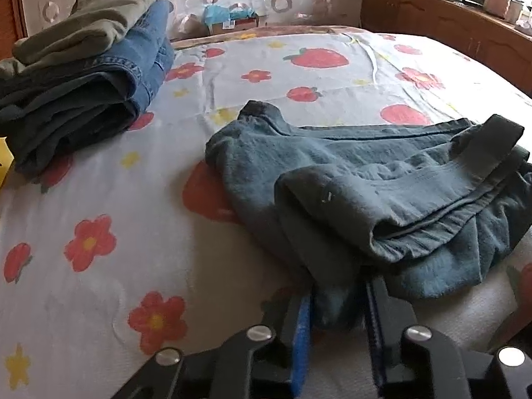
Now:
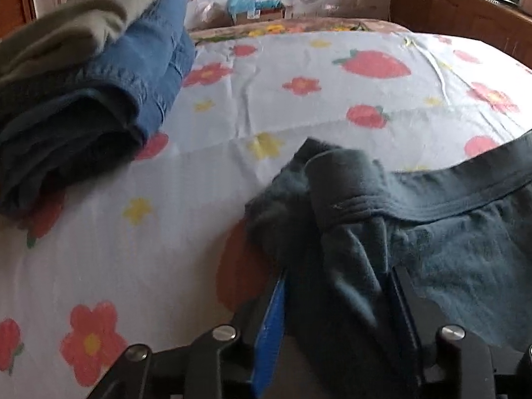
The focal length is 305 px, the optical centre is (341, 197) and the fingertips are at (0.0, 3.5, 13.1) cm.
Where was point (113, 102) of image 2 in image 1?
[118, 81]
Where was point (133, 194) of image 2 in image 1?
[127, 150]
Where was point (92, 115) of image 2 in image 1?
[102, 91]
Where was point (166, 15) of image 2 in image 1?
[153, 23]
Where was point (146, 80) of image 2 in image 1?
[140, 68]
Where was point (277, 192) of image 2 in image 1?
[226, 130]
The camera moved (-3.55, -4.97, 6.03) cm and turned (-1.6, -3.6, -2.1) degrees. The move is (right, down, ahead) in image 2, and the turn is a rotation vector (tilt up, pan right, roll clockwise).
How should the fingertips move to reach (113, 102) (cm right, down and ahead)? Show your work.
Match in image 1: (118, 81)
Lens distortion: too large to triangulate
Depth by eye ≈ 12.3 cm
Right of the camera ≈ -12.2 cm
Down from the camera ≈ -5.1 cm
From the fingertips = (right, down, depth) − fingertips = (-12.2, -5.1, 12.3) − (0.0, 3.5, 13.1) = (-12.2, -8.6, -0.8) cm
Is that point where the fingertips would close? no
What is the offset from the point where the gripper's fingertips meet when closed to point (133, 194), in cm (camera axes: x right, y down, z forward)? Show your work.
Match in image 1: (127, 150)
Lens distortion: too large to triangulate
Depth by eye ≈ 15.6 cm
Right of the camera ≈ -12.8 cm
Down from the camera ≈ -0.2 cm
From the fingertips = (right, down, depth) − fingertips = (-12.8, -0.2, 15.6) − (0.0, 3.5, 13.1) = (-12.8, -3.7, 2.5) cm
Is that point where the fingertips would close? no
